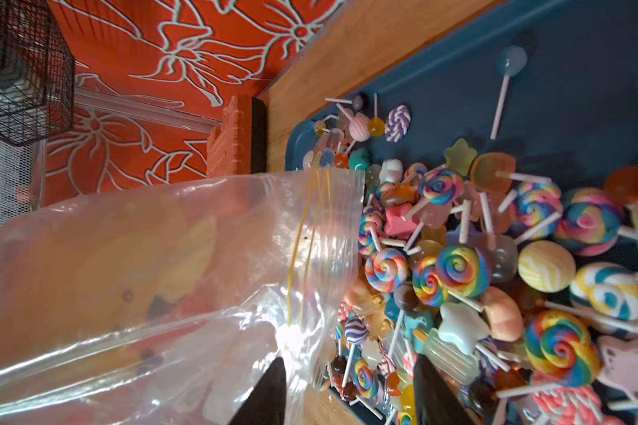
The distance separating the lollipop at (592, 217) from the fingertips is 0.114 m.
Along the tool axis, the tray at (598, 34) sits beyond the tool tip by 0.080 m.
Measured in the wrist cam image, the tray's vertical distance from the end effector's aim line is 0.103 m up.
Aligning the TCP with the tray requires a shift to the right.
